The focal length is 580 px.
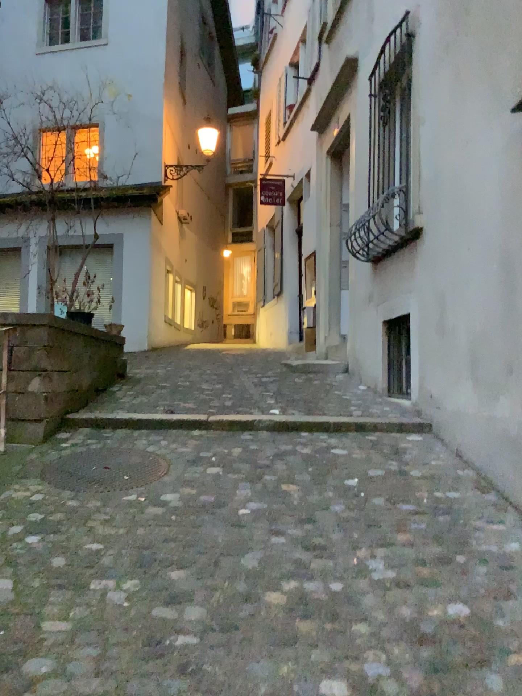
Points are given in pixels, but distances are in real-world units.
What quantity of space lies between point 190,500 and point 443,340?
2.19 metres

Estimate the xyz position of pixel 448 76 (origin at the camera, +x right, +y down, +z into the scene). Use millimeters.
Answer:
(1314, -1840, 4016)

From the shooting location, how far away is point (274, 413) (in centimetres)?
468

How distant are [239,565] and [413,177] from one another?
356cm

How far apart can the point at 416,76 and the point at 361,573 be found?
12.8ft

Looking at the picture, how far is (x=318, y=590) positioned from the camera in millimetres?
2277

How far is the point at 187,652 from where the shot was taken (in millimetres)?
1864

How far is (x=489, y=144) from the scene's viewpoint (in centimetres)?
335

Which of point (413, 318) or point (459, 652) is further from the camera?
point (413, 318)

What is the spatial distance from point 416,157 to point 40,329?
3229 millimetres

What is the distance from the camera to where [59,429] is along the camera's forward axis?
407cm

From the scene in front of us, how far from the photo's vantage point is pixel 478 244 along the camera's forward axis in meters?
3.47

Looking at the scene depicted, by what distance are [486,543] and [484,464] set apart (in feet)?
2.39

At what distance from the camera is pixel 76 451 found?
3672 mm

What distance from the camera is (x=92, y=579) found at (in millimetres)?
2234

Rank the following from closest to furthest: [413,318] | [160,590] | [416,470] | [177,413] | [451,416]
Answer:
1. [160,590]
2. [416,470]
3. [451,416]
4. [177,413]
5. [413,318]

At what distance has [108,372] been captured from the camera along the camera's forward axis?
4969 mm

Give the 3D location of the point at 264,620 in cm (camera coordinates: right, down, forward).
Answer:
(1, 100, 207)

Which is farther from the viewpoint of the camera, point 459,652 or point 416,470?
point 416,470

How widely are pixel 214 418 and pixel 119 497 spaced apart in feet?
5.03

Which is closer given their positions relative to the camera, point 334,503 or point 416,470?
point 334,503

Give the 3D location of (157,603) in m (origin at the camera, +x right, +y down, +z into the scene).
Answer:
(-0.37, 0.96, 2.11)

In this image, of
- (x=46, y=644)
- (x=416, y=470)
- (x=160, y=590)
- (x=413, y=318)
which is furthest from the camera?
(x=413, y=318)
